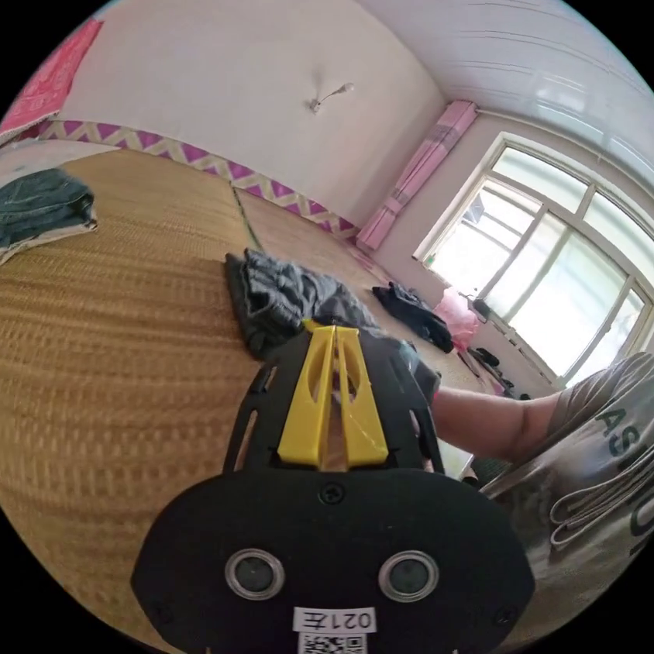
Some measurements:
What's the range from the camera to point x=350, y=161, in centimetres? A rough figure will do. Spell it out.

Two hundred eight centimetres

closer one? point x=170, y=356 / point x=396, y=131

Point x=170, y=356

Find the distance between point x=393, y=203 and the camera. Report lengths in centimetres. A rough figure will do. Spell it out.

Two hundred thirty-four centimetres

